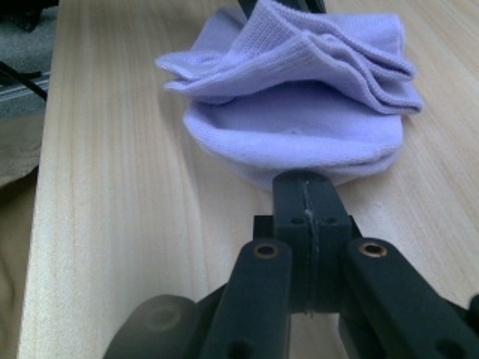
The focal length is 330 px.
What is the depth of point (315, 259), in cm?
7.0
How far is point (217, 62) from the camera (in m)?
0.113
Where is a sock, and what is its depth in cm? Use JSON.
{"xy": [298, 112], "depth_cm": 11.0}
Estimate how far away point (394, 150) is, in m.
0.102
